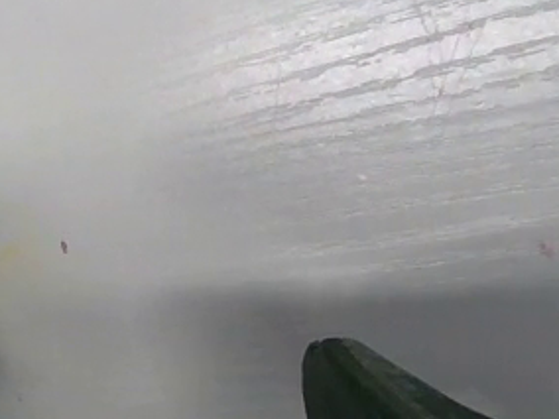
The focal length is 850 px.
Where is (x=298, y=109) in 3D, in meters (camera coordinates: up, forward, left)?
(0.020, 0.175, -0.003)

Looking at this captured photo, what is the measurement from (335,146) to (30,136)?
0.083m

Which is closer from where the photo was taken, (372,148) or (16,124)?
(372,148)

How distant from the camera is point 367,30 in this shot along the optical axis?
0.167 m

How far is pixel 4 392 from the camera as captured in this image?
0.226 m

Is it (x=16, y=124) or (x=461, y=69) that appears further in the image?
(x=16, y=124)

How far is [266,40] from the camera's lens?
17.7 centimetres

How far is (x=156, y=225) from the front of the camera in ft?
0.639

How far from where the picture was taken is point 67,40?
0.200 m

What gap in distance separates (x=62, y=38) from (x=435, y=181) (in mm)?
96

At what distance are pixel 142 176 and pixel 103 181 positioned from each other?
0.012m

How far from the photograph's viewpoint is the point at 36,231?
0.213 metres

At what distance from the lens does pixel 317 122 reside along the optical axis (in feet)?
0.570

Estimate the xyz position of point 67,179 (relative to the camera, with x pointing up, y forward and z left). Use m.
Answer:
(0.007, 0.206, 0.053)

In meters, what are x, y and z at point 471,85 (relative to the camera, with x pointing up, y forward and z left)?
(0.022, 0.159, -0.033)

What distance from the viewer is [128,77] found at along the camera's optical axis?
19.3cm

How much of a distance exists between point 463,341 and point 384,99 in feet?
0.156

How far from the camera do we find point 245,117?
0.181m

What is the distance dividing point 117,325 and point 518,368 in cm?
9.3
